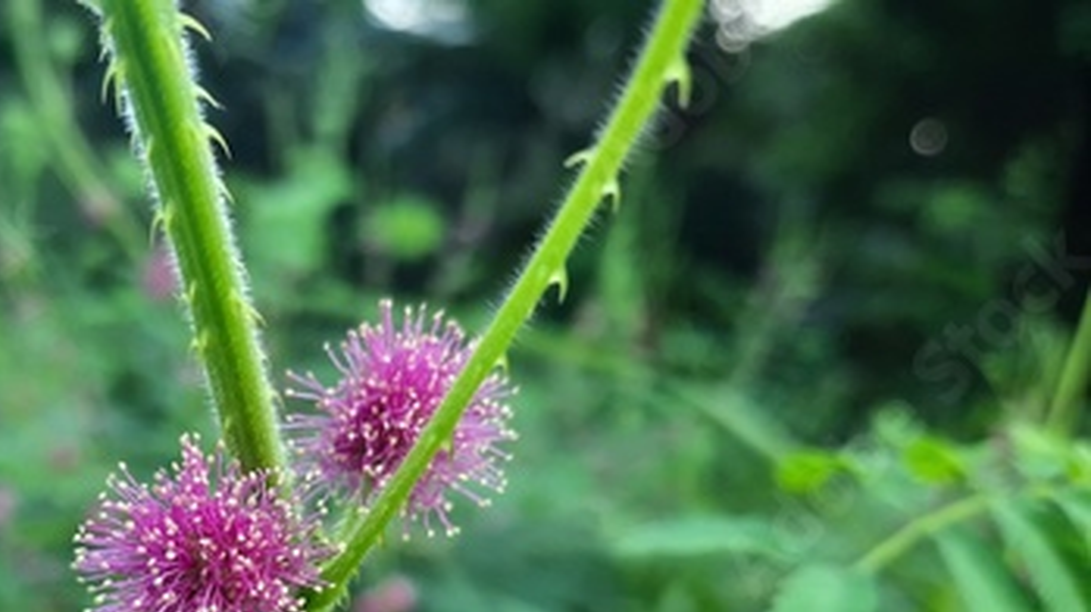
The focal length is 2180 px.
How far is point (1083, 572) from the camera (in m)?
0.175
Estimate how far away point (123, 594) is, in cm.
13.8
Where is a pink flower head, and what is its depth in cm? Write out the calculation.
Location: (195, 563)
Opposite edges: (76, 557), (314, 569)
Span in the image = sqrt((314 - 76)**2 + (569 - 557)**2) = 238 px
True span ~ 1.5 cm
Distance from the camera = focal length * true span / span in the image = 2180 * 1.5 / 238 = 13.7 cm
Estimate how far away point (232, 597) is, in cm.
13.2
